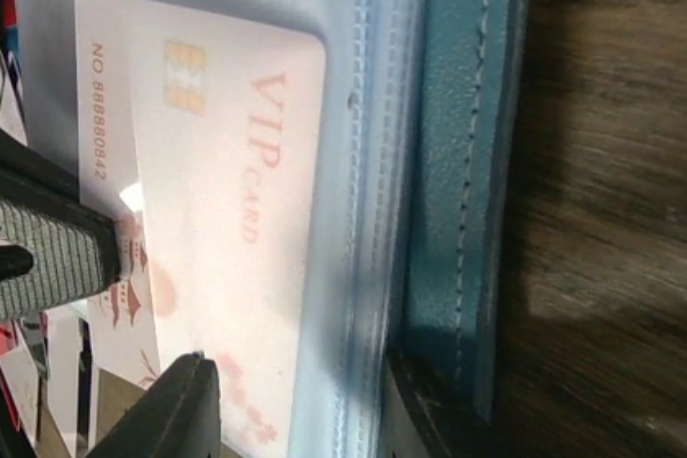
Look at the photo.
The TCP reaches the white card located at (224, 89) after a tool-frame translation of 1.2 centimetres to the left, 3.9 centimetres up and 2.5 centimetres forward.
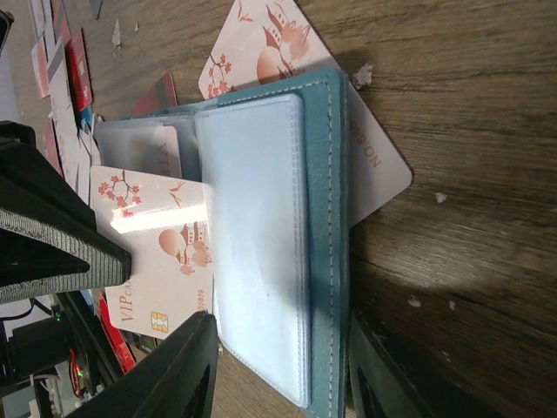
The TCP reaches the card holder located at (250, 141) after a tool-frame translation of 1.0 centimetres to the left, 4.6 centimetres up and 3.0 centimetres forward.
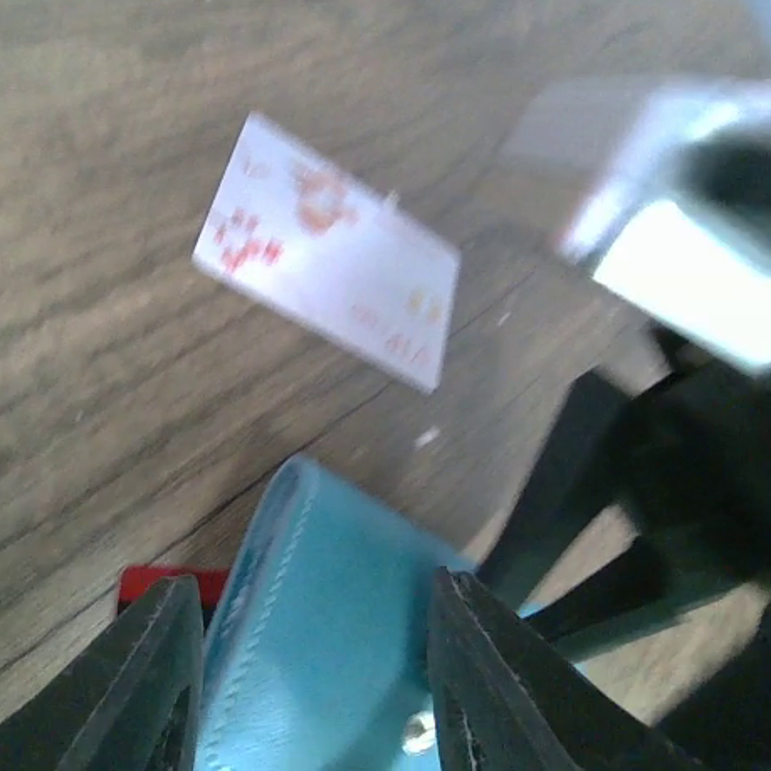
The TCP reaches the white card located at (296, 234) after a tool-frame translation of 0.5 centimetres to the left, 2.8 centimetres up and 11.8 centimetres forward.
